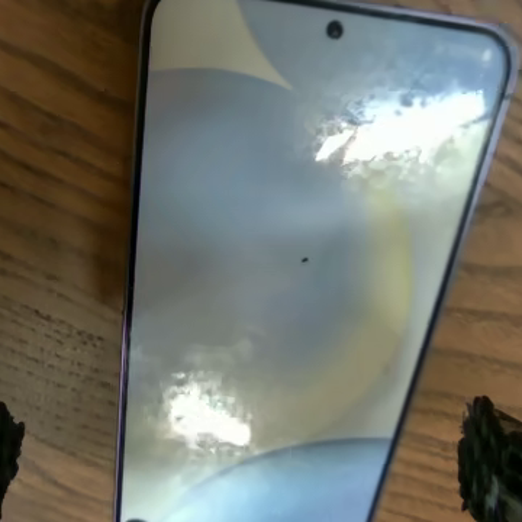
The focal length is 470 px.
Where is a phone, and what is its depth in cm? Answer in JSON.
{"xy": [322, 106], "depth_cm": 9.6}
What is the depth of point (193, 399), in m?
0.122
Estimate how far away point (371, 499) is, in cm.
13.4
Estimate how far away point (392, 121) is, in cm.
9.7
